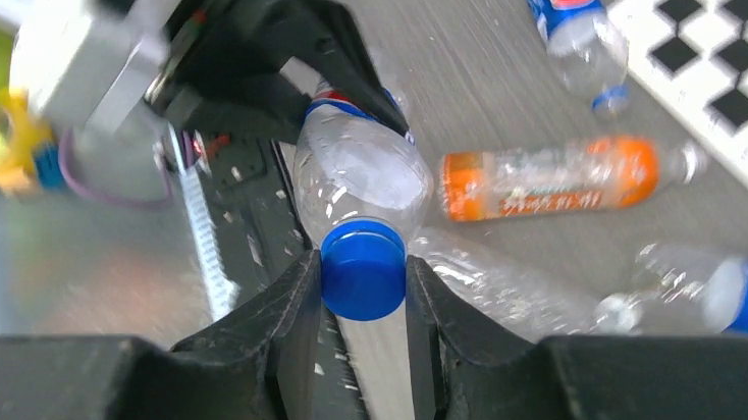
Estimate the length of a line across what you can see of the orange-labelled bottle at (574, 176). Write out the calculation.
Physical size ≈ 5.7 cm
Edge pixels: (571, 143), (577, 209)
Size in the image = √((577 − 571)² + (209 − 143)²) = 66 px
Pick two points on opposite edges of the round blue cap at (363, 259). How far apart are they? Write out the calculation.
Physical size ≈ 3.4 cm
Edge pixels: (363, 220), (363, 320)
Size in the image = 320 − 220 = 100 px
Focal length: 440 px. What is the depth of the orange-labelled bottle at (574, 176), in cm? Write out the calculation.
Depth = focal length × physical size ÷ size in the image = 440 × 5.7 ÷ 66 = 38.0 cm
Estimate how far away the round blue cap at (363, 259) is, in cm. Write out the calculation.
Depth = focal length × physical size ÷ size in the image = 440 × 3.4 ÷ 100 = 15.0 cm
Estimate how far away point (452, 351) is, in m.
0.071
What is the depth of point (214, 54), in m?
0.186
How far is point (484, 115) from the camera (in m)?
0.464
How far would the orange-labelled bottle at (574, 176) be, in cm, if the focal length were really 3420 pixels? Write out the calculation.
Depth = focal length × physical size ÷ size in the image = 3420 × 5.7 ÷ 66 = 295.4 cm
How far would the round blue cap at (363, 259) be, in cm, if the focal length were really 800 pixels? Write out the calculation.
Depth = focal length × physical size ÷ size in the image = 800 × 3.4 ÷ 100 = 27.2 cm
